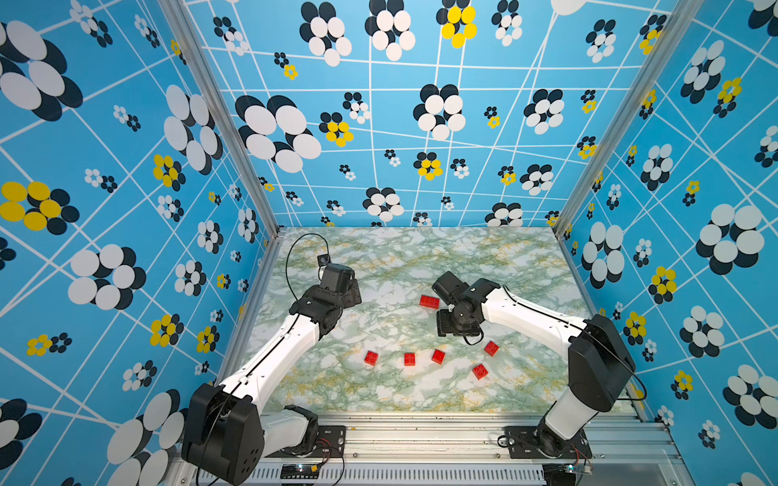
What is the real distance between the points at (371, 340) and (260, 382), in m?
0.506
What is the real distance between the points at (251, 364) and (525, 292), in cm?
88.5
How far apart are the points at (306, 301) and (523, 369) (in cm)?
65.5
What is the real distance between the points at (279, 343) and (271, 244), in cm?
82.8
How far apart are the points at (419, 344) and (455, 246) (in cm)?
43.1
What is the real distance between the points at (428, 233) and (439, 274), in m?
0.205
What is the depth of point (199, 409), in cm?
40.6
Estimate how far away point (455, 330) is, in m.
0.769
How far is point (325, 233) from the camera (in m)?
1.221
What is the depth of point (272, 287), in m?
1.056
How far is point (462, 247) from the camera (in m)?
1.174
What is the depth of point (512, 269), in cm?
110.7
